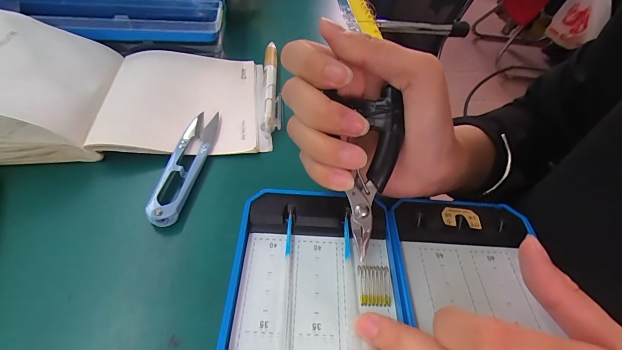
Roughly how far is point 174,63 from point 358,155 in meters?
0.227

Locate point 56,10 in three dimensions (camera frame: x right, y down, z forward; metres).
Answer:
(-0.250, -0.161, 0.315)

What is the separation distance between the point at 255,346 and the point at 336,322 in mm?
40

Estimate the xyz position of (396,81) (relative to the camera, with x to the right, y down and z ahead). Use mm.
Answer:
(45, -49, 167)

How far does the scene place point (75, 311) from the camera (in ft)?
0.530

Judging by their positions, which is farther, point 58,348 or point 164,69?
point 164,69

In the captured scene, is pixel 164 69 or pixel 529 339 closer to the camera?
pixel 529 339

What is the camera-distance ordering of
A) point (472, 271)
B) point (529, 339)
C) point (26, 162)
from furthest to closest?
point (26, 162) → point (472, 271) → point (529, 339)

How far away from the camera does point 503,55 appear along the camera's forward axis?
209.6cm

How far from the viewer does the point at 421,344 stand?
13.4 cm

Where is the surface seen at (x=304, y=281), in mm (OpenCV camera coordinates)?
(-4, 57, 172)

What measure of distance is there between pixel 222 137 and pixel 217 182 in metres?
0.040

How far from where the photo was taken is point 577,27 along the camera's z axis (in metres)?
1.664

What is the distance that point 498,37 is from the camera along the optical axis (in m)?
2.282

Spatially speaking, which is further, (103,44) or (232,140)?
(103,44)

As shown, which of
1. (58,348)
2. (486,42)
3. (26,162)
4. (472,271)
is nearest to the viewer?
(58,348)

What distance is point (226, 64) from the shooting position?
1.027 ft

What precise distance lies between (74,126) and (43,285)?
3.97 inches

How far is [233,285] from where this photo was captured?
16.2 cm

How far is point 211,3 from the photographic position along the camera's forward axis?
0.330m

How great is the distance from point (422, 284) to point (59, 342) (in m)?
0.182

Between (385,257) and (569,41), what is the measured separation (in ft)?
7.207

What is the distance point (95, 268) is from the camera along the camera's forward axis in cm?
18.0
